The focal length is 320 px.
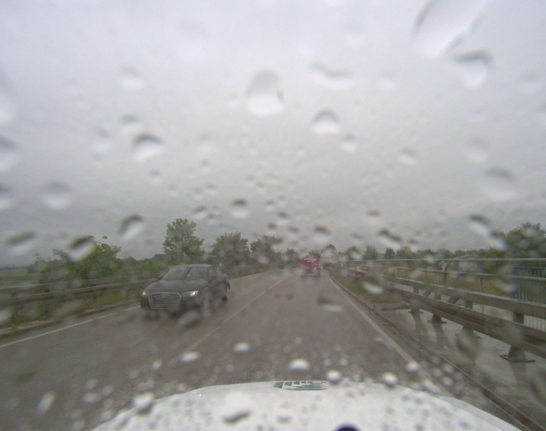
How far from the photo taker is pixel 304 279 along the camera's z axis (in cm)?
2650

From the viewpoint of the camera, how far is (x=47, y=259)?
51.4ft

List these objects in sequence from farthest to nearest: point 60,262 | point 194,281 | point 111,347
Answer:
point 60,262
point 194,281
point 111,347

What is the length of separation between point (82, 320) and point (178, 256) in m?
20.4

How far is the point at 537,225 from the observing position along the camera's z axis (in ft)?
142

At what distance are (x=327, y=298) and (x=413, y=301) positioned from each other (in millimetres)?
5796

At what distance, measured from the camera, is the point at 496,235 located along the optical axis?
4708 cm

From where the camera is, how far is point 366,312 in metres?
9.08

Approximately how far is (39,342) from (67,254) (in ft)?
37.7

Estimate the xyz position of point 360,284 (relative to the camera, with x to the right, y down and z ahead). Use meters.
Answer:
(4.33, 3.35, 15.31)

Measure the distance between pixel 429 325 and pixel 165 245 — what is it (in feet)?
84.1

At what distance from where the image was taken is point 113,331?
7217 mm

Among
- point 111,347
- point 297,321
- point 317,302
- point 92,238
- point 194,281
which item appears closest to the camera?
point 111,347

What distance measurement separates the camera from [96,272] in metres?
16.5

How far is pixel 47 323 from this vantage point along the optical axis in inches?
312

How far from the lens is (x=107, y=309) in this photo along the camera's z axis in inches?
393

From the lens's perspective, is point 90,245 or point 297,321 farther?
point 90,245

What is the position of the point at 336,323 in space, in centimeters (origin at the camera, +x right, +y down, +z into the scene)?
(155, 259, 746)

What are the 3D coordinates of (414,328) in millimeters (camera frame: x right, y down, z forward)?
(2973, 2325, 6332)

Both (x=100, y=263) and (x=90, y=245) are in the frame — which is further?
(x=90, y=245)

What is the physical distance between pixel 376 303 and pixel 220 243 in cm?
3341

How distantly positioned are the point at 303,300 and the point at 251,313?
3755mm

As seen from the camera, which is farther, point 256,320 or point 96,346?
point 256,320
